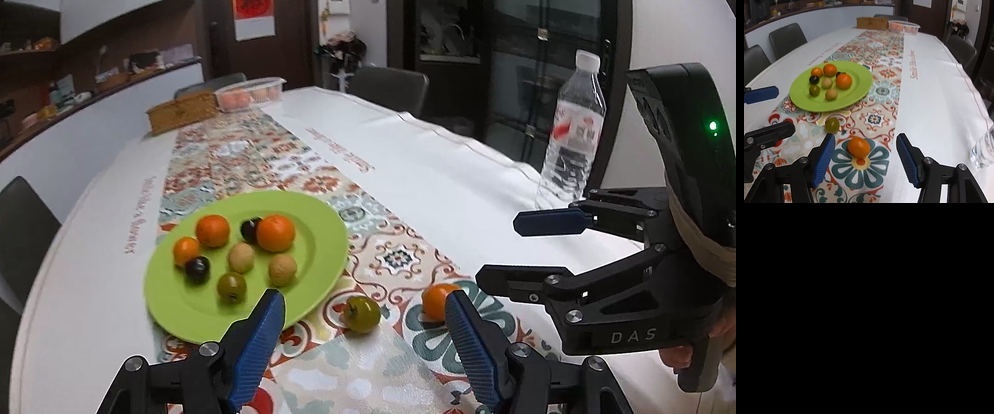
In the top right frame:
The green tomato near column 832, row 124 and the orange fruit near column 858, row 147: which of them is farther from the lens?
the green tomato

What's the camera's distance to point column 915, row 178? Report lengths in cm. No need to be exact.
about 7 centimeters

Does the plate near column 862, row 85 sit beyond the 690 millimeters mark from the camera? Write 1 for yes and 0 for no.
0

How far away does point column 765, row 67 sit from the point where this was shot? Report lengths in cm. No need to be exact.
about 65 centimeters

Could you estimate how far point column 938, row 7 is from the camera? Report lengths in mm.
about 1512 millimeters

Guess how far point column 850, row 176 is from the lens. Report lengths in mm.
about 162 millimeters

